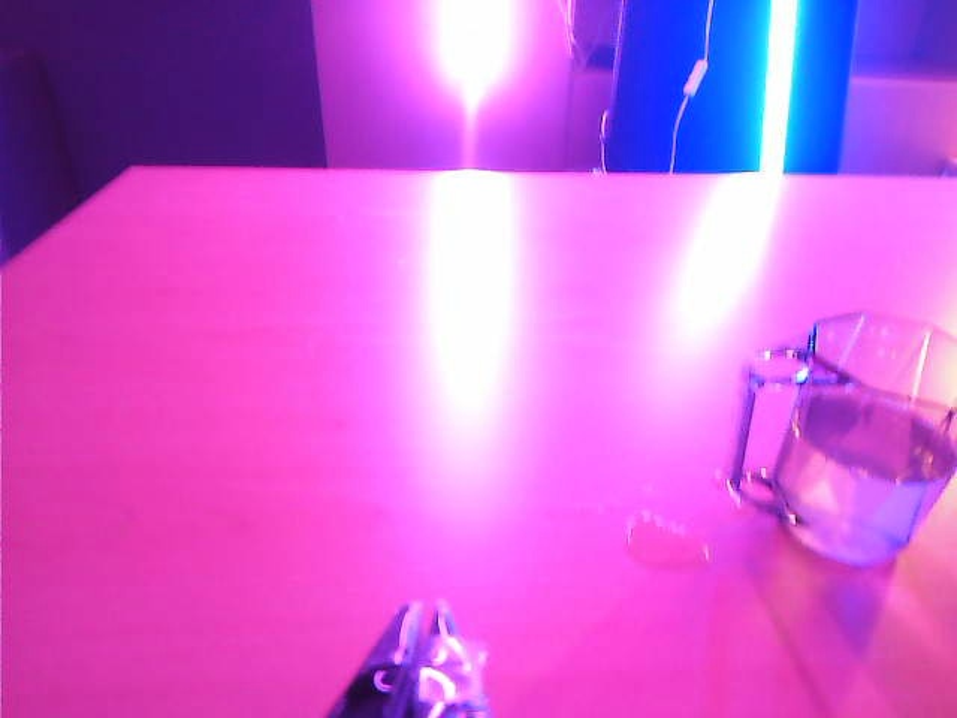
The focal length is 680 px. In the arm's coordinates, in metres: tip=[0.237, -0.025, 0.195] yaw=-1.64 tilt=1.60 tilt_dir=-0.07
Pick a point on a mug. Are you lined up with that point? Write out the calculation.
Mug: pixel (860, 440)
Spot straight below the gripper: below the image
Gap right in the image ≈ 0.169 m
Gap up in the image ≈ 0.184 m
Image right, in the arm's axes = (cos(yaw), sin(yaw)) = (cos(-1.64), sin(-1.64)) = (-0.069, -0.998)
Image up, in the arm's axes = (-sin(yaw), cos(yaw)) = (0.998, -0.069)
Move = gap right × image right + gap up × image up = 0.169 × (-0.069, -0.998) + 0.184 × (0.998, -0.069) = (0.172, -0.181) m
Target = tip + move = (0.237, -0.025) + (0.172, -0.181) = (0.409, -0.206) m
Length of the move = √(0.172² + (-0.181)²) = 0.250 m
Lined up (within 0.02 m)? 0.250 ≥ 0.02, so no
